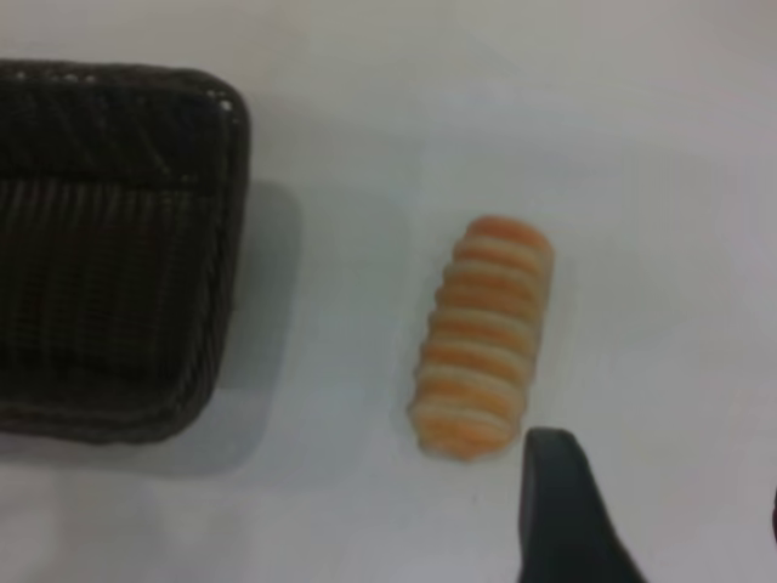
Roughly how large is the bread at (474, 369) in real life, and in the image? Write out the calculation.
Physical size: about 14.1 cm
Endpoints: (454, 457), (511, 218)
Size in the image = sqrt((511 - 454)^2 + (457 - 218)^2) = 246 px
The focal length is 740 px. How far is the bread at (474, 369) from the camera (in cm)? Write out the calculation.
Depth = focal length * physical size / size in the image = 740 * 14.1 / 246 = 42.4 cm
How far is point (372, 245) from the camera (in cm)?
47.3
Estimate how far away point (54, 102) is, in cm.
43.9
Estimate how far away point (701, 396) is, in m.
0.41
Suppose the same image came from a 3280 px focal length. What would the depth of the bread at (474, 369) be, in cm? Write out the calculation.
Depth = focal length * physical size / size in the image = 3280 * 14.1 / 246 = 188.0 cm
